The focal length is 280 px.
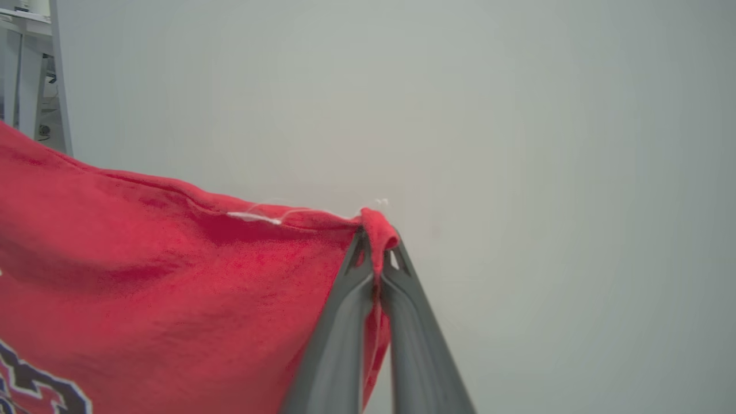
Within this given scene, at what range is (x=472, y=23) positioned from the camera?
1.154ft

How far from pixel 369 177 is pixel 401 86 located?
0.128m

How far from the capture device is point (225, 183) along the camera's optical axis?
0.447 metres

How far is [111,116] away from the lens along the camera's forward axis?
19.47 inches

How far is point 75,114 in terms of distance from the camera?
531mm

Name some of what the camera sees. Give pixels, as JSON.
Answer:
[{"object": "garment", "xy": [172, 275]}]

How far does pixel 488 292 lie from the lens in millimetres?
380

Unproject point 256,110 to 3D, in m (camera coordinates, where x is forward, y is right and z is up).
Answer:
(0.393, -0.153, 0.132)

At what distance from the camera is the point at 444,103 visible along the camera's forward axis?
0.363 meters

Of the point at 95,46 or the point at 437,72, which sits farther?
the point at 95,46

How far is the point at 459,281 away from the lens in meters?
0.383

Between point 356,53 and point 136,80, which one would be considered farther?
point 136,80

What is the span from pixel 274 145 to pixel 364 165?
131mm

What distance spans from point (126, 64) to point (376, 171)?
0.453 m

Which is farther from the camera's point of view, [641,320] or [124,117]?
[124,117]

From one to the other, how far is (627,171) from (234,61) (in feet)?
1.695

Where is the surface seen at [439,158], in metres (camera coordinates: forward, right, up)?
(0.375, 0.097, 0.062)

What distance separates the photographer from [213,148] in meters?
0.434
